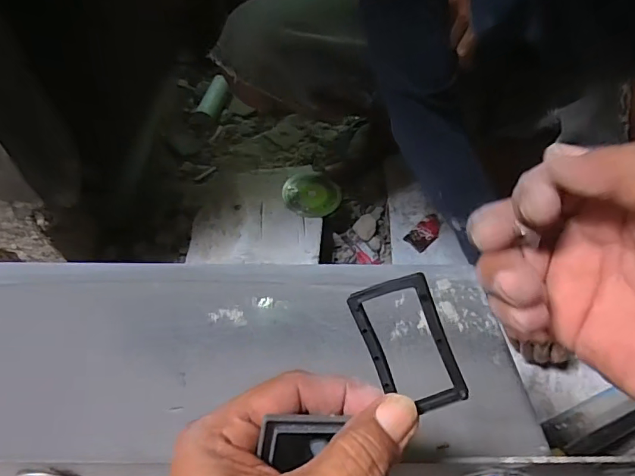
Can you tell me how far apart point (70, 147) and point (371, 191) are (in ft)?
1.828

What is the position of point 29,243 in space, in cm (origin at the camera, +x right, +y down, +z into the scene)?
(-44.4, 0.9, 72.1)

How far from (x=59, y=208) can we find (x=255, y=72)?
1.131ft

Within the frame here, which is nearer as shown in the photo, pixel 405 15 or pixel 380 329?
pixel 380 329

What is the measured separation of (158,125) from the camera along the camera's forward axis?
1.044 metres

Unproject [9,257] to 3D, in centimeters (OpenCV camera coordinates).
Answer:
(-50.8, 3.2, 77.0)

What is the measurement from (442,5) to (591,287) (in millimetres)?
399

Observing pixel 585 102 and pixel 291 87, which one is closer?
pixel 585 102

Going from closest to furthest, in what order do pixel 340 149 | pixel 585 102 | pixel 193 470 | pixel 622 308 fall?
pixel 193 470
pixel 622 308
pixel 585 102
pixel 340 149

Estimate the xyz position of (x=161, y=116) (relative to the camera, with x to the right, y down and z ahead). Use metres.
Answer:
(-0.353, -0.274, 1.058)

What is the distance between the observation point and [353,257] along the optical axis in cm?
86.0

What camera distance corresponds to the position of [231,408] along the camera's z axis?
198 mm

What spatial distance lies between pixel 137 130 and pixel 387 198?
539 millimetres

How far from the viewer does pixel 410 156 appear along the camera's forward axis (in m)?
0.629

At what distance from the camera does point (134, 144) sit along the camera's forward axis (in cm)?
96.3

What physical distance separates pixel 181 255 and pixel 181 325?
51.6 cm

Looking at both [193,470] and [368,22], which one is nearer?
[193,470]

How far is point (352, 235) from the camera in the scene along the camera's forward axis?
2.873 feet

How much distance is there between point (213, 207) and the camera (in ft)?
2.756

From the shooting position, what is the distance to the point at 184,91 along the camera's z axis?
1147mm

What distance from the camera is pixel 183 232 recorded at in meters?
0.902

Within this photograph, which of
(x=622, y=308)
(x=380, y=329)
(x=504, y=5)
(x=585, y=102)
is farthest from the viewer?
(x=585, y=102)

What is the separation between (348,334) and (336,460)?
0.653ft
